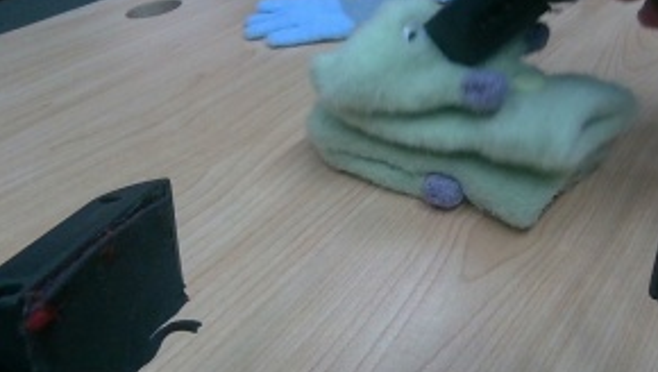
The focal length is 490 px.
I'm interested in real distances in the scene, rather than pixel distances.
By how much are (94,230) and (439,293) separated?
11.3 cm

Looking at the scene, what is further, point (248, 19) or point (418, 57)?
point (248, 19)

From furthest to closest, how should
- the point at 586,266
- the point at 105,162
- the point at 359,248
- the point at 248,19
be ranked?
the point at 248,19, the point at 105,162, the point at 359,248, the point at 586,266

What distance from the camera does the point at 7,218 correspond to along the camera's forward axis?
228 mm

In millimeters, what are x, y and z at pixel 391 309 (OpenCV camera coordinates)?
(20, 39, 156)

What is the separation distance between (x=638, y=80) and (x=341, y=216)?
0.177m

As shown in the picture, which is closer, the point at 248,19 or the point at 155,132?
the point at 155,132

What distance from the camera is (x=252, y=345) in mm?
154

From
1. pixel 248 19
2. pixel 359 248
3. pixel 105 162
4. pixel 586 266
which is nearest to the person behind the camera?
pixel 586 266

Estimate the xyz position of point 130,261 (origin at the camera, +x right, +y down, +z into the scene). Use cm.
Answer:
(-3.0, 1.2, 7.8)

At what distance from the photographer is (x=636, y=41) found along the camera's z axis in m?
0.279

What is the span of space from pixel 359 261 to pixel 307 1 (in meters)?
0.265

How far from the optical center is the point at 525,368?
0.132 metres

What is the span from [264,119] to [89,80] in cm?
15.2

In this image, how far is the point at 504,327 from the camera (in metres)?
0.144

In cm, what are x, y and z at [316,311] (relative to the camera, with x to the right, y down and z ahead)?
(-0.4, 4.1, 16.0)

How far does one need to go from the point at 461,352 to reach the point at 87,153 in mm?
216

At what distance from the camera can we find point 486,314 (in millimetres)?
148

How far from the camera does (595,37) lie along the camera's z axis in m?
0.290

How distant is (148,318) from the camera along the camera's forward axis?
0.082 meters

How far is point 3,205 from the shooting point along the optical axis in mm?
237

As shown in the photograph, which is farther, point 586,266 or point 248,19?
point 248,19
